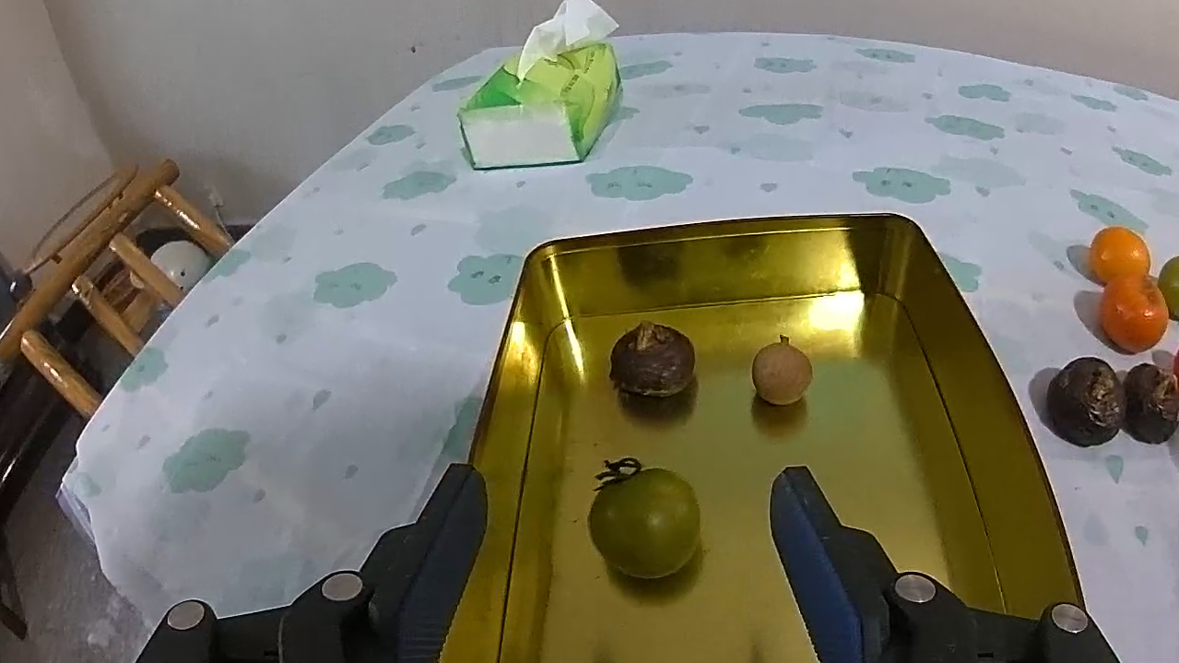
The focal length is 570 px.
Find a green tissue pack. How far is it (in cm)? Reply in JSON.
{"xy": [546, 109], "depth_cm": 38.3}
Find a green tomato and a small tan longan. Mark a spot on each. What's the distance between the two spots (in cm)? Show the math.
Green tomato: pixel (644, 521), depth ≈ 16.8 cm
Small tan longan: pixel (778, 373), depth ≈ 21.5 cm
Offset in the image plane ≈ 6.8 cm
Depth offset = 21.5 - 16.8 = 4.7 cm
Straight-line distance = sqrt(offset in the image plane^2 + depth offset^2) = sqrt(6.8^2 + 4.7^2) = 8.3 cm
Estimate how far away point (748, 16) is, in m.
0.763
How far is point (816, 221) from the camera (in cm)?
23.5
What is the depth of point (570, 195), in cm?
37.4
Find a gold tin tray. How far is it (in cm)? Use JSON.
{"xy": [947, 330], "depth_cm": 20.2}
